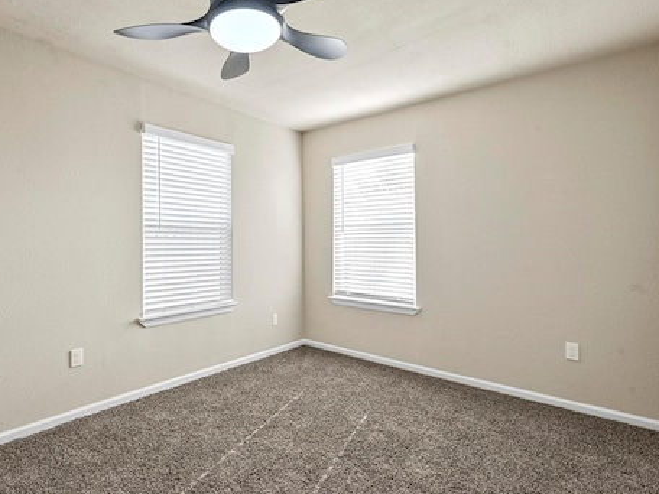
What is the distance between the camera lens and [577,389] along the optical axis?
3.24 meters

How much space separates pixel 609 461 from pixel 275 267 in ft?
9.75

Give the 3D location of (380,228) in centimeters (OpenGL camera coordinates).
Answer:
(48, 18, -424)

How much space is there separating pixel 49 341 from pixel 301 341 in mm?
2705

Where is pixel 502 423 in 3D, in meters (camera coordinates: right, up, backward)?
(1.10, -1.15, -2.94)

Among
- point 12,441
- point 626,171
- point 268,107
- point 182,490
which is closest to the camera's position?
point 182,490

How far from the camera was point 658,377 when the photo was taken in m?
2.95

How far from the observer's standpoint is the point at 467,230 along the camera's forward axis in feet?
12.2

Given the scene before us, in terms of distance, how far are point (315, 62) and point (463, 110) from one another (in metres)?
1.40

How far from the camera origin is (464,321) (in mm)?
3735

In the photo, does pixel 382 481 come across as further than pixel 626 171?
No

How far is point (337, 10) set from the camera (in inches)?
92.6

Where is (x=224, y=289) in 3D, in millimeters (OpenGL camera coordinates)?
(-987, -395, -3866)

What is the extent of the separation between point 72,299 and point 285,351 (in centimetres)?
233

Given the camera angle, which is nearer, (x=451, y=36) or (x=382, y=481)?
(x=382, y=481)

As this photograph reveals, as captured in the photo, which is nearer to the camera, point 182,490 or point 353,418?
point 182,490

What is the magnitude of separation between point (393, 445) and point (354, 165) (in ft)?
8.89

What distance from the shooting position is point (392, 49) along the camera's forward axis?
9.38 feet

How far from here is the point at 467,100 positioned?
3.68 m

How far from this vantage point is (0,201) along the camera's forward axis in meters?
2.31

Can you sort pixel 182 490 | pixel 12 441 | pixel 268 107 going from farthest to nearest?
pixel 268 107, pixel 12 441, pixel 182 490

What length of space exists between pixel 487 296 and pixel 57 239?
3244 mm

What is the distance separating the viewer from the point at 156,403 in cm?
301
